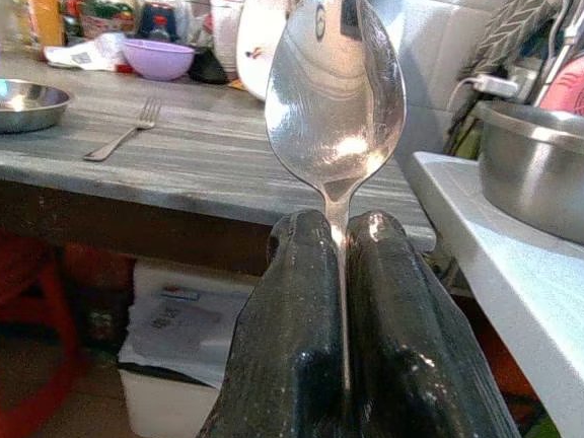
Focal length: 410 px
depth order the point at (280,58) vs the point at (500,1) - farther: point at (500,1)
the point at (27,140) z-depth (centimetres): 41.9
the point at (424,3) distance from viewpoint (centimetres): 91.1
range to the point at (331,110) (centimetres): 11.9
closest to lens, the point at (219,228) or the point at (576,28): point at (219,228)
